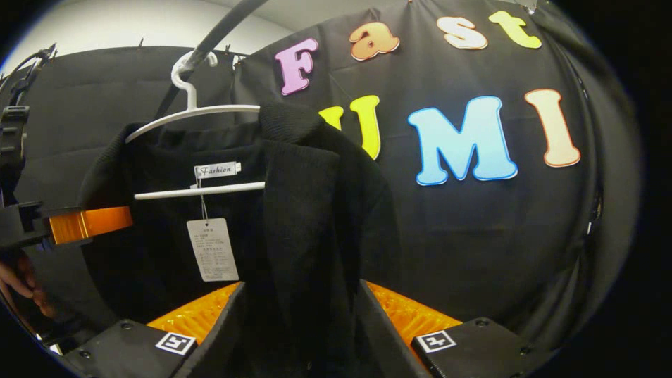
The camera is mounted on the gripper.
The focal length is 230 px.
### What's the camera's distance to the spot at [331, 240]? A rough figure will do.
About 20 centimeters

### Give the depth of the spot at [472, 241] relative to the camera. A rough figure will do.
About 60 centimeters

### How far is it from the spot at [435, 195] over to the spot at [409, 195]? A rough figure will do.
About 9 centimeters

### How far does the spot at [353, 67] sit from the spot at [331, 240]? A rough figure will do.
About 93 centimeters

### Where along the depth axis is the spot at [318, 222], counting from the camera? A rough figure will do.
About 19 centimeters

### Is the spot at [353, 67] located more distant from the camera compared to the spot at [465, 177]? Write 1 for yes and 0 for no.
1

### depth of the spot at [435, 195]
A rough figure will do.
About 68 centimeters

### distance from camera to the spot at [409, 195]? A rough figure will do.
About 73 centimeters

